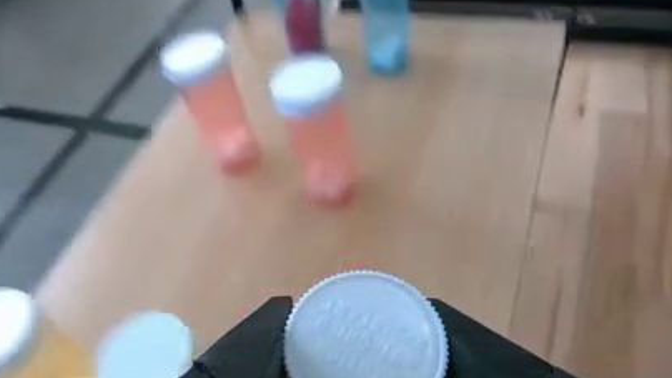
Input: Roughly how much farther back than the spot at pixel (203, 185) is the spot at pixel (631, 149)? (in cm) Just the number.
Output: 16.4
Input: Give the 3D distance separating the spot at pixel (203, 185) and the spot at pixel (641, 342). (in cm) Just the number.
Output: 26.7
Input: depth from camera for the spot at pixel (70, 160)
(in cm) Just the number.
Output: 178.7
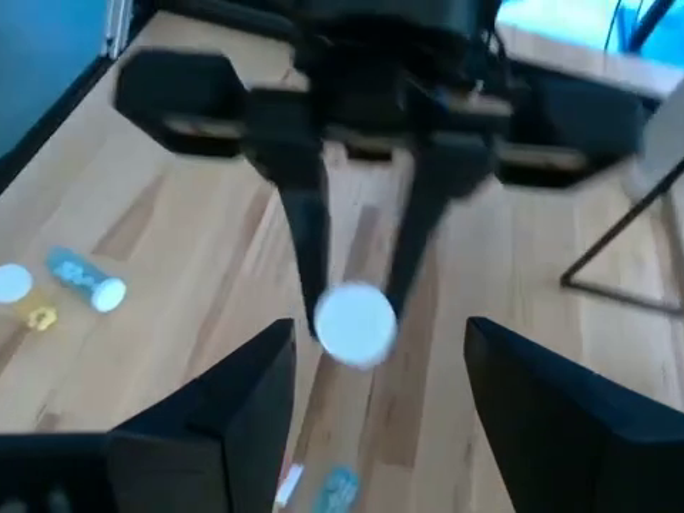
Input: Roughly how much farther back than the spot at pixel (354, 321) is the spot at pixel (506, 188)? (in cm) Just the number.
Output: 35.9
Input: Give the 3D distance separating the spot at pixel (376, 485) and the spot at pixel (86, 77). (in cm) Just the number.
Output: 50.3
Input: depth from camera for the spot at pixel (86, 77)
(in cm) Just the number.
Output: 50.3
